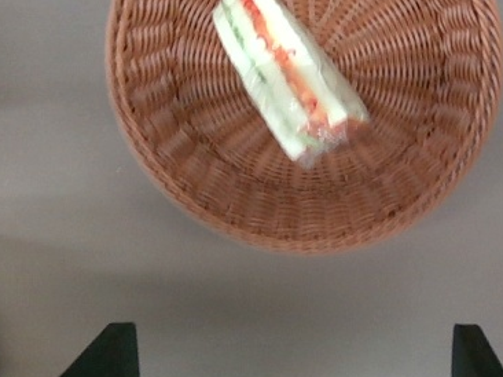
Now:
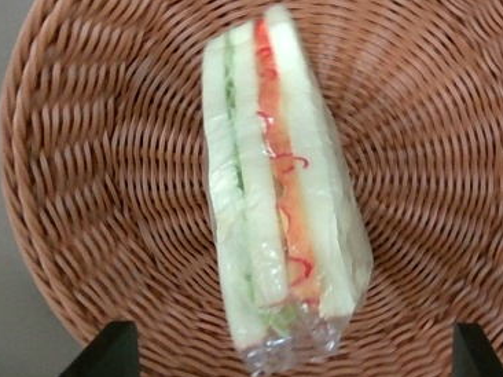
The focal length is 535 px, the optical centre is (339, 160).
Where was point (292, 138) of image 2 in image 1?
[281, 42]
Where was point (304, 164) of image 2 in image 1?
[293, 52]
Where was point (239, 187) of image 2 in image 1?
[262, 79]
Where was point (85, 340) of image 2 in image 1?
[214, 224]
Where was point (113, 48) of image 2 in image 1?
[158, 40]
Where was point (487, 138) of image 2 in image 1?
[411, 1]
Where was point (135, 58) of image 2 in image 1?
[173, 41]
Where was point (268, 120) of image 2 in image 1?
[264, 38]
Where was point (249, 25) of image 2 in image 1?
out of view
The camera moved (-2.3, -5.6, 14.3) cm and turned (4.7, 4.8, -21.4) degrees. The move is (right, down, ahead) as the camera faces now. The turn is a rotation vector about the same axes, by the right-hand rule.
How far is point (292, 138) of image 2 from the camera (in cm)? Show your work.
In image 1: (281, 42)
Lens distortion: small
With the camera's turn undone = (281, 42) rotated by (-4.7, -4.8, 21.4) degrees = (276, 64)
Disparity in y = 64 − 138 = -74 px
Pixels from centre = 64 − 160 = -96 px
Depth = (focal length × move down − pixels from centre × move ahead) ÷ disparity = (535 × (-5.6) − (-96) × 14.3) ÷ (-74) = (-2996 − (-1372.8)) ÷ (-74) = -1623.2 ÷ (-74) = 21.9 cm
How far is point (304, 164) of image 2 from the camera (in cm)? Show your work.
In image 1: (293, 52)
Lens distortion: small
With the camera's turn undone = (293, 52) rotated by (-4.7, -4.8, 21.4) degrees = (284, 78)
Disparity in y = 78 − 164 = -86 px
Pixels from centre = 78 − 160 = -82 px
Depth = (focal length × move down − pixels from centre × move ahead) ÷ disparity = (535 × (-5.6) − (-82) × 14.3) ÷ (-86) = (-2996 − (-1172.6)) ÷ (-86) = -1823.4 ÷ (-86) = 21.2 cm
